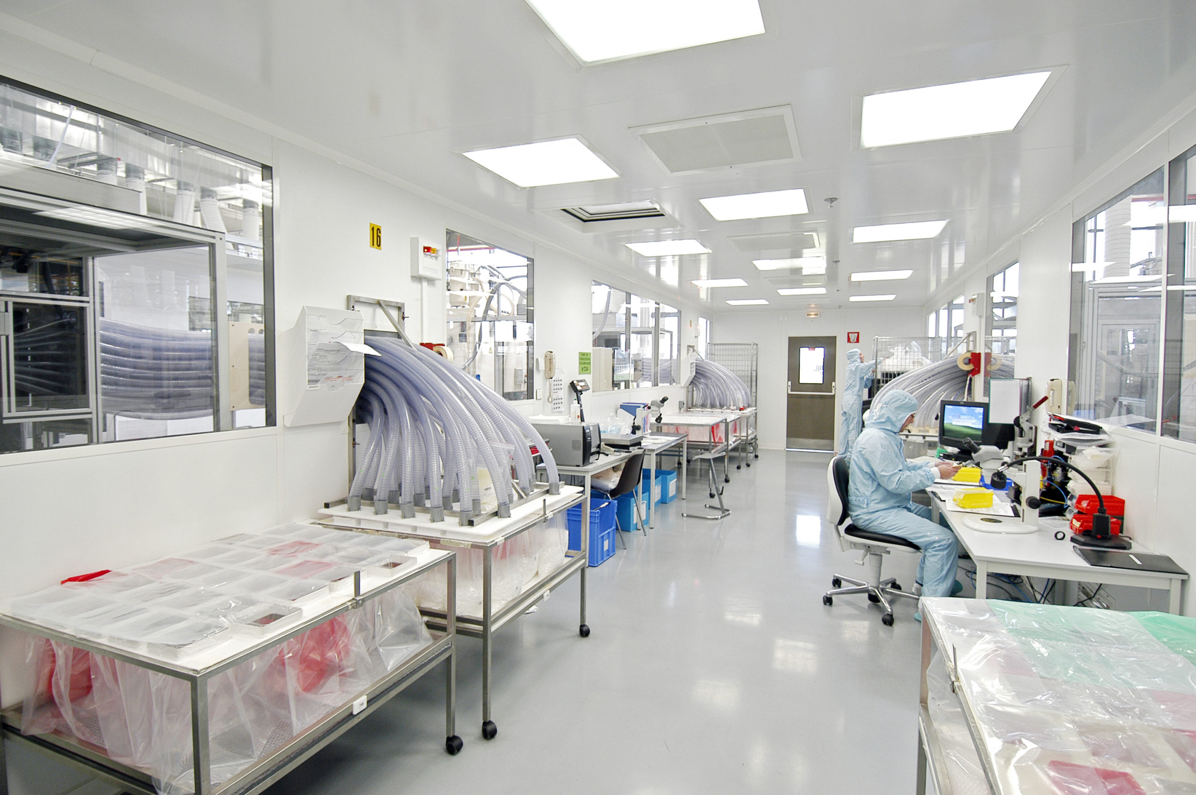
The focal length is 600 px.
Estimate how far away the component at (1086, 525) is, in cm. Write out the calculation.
Opposite edges: (1069, 523), (1122, 524)
Real size ~ 23.8 cm
Size in the image = sqrt((1122 - 1069)**2 + (524 - 523)**2) = 53 px
Distance from the camera = focal length * real size / size in the image = 600 * 23.8 / 53 = 269.4 cm
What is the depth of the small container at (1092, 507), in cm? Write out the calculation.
Opposite edges: (1074, 503), (1124, 507)
Real size ~ 22.9 cm
Size in the image = sqrt((1124 - 1074)**2 + (507 - 503)**2) = 50 px
Distance from the camera = focal length * real size / size in the image = 600 * 22.9 / 50 = 274.8 cm
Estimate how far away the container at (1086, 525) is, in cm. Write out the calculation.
Opposite edges: (1069, 523), (1122, 524)
Real size ~ 23.8 cm
Size in the image = sqrt((1122 - 1069)**2 + (524 - 523)**2) = 53 px
Distance from the camera = focal length * real size / size in the image = 600 * 23.8 / 53 = 269.4 cm
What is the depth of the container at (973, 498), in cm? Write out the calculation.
Opposite edges: (953, 499), (993, 497)
Real size ~ 22.8 cm
Size in the image = sqrt((993 - 953)**2 + (499 - 497)**2) = 40 px
Distance from the camera = focal length * real size / size in the image = 600 * 22.8 / 40 = 342.0 cm
